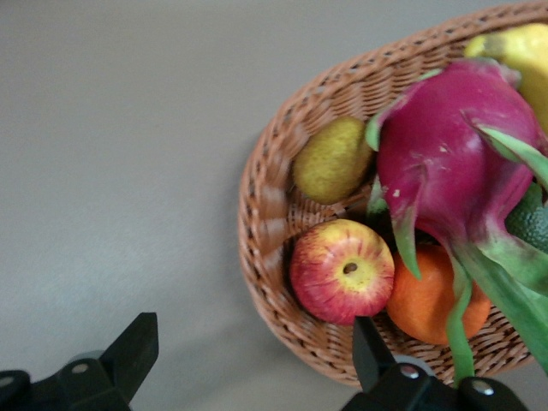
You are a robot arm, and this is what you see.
end effector move to the apple (L/R, U/D, F/B) = right 5.2 centimetres; up 2.2 centimetres; forward 5.3 centimetres
end effector move to the basket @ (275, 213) (L/R, U/D, F/B) = right 0.9 centimetres; up 5.1 centimetres; forward 9.3 centimetres
end effector move to the banana (L/R, U/D, F/B) = right 18.8 centimetres; up 17.3 centimetres; forward 9.2 centimetres
